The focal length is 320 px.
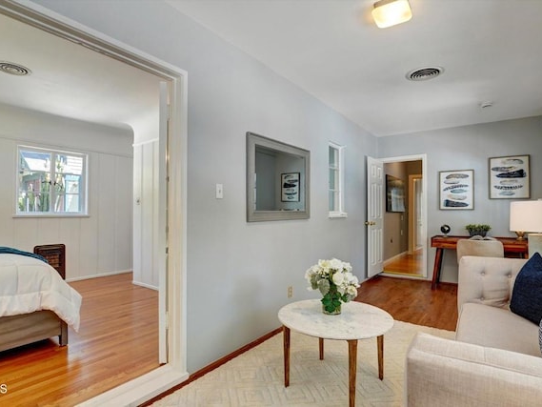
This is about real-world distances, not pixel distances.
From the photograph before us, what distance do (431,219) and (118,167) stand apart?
5363 mm

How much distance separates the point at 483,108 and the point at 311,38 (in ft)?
9.25

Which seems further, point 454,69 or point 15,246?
point 15,246

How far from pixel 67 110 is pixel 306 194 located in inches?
140

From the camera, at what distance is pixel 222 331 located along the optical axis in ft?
7.70

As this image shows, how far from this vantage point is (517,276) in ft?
6.46

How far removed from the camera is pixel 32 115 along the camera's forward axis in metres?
4.52

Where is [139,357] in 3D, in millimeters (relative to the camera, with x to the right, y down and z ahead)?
(-995, 1168, 2394)

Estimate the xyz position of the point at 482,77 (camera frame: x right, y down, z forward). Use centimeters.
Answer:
(204, -121, 305)

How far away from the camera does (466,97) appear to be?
3594 mm

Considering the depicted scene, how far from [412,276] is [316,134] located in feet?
10.2

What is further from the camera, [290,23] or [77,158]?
[77,158]

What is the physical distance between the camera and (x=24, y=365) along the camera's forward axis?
2264 mm

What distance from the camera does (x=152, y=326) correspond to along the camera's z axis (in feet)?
10.0

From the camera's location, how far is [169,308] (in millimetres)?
2105

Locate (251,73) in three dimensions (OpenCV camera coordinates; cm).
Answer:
(-16, -110, 267)

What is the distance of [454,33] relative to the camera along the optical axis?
2.29 m

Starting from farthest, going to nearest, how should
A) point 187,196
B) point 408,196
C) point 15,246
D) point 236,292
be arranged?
point 408,196 > point 15,246 > point 236,292 > point 187,196

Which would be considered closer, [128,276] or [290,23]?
[290,23]

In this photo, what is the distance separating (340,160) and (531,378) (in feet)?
12.0

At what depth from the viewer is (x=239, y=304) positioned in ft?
8.24

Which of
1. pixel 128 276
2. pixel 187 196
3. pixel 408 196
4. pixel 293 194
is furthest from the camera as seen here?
pixel 408 196

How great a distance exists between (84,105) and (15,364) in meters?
3.13
